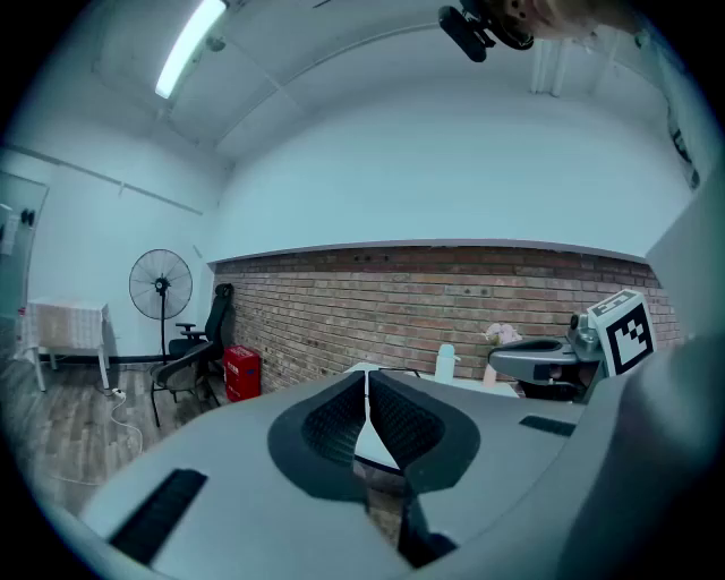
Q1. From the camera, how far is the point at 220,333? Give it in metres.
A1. That's 1.52 m.

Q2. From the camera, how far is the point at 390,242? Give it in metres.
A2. That's 0.87 m.

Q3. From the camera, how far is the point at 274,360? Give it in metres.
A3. That's 1.27 m.

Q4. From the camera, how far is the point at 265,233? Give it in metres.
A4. That's 1.31 m.

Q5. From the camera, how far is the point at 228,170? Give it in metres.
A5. That's 2.04 m.

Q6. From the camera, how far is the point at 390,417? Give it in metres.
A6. That's 0.08 m.

